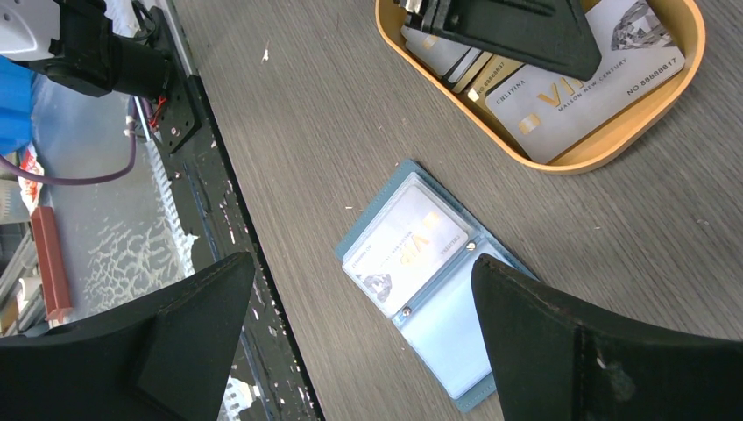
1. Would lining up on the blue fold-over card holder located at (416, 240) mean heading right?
Yes.
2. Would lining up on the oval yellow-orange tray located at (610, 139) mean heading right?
Yes.
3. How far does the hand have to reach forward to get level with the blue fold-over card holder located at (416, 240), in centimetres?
7.9 centimetres.
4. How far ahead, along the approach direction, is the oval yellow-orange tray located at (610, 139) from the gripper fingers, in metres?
0.092 metres.
